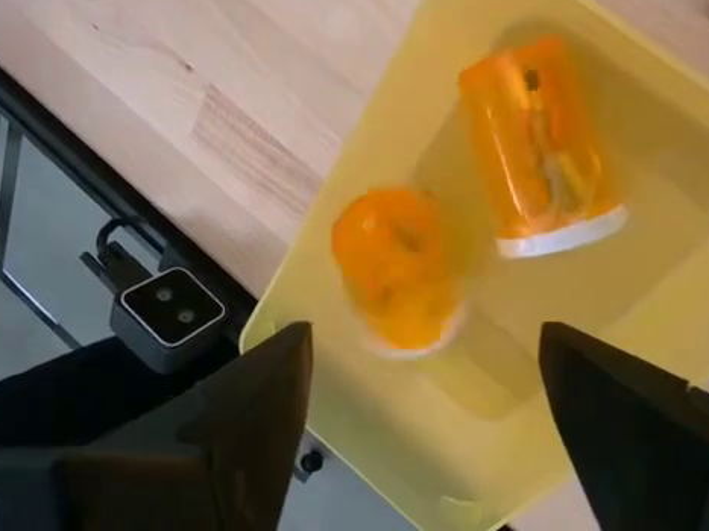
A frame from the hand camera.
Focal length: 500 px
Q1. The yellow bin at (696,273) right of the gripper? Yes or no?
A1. yes

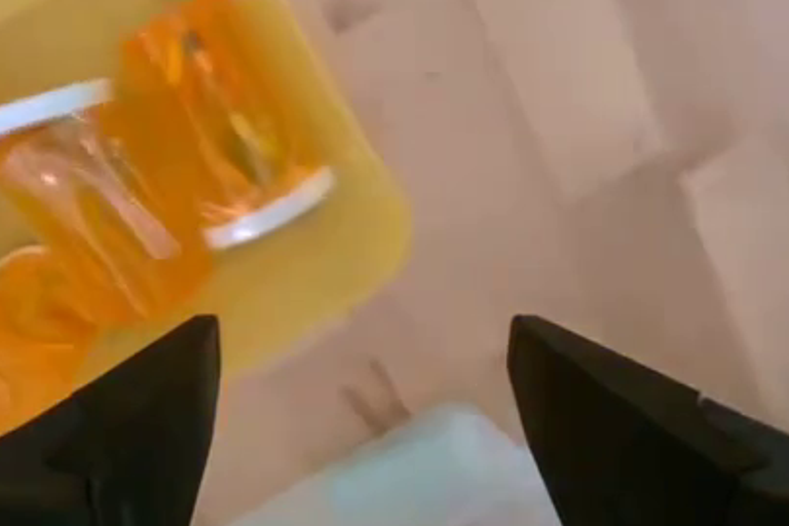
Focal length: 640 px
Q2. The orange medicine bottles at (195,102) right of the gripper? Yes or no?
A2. no

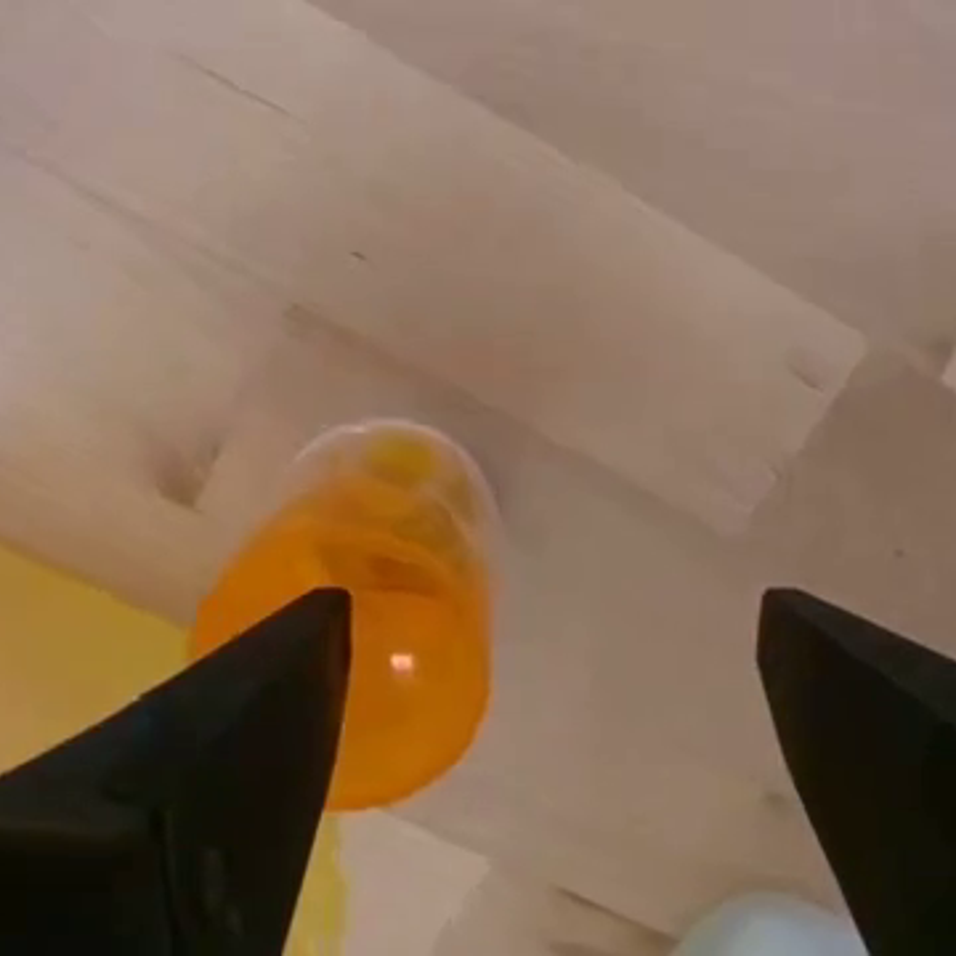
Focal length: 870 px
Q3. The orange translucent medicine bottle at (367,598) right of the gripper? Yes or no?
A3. no

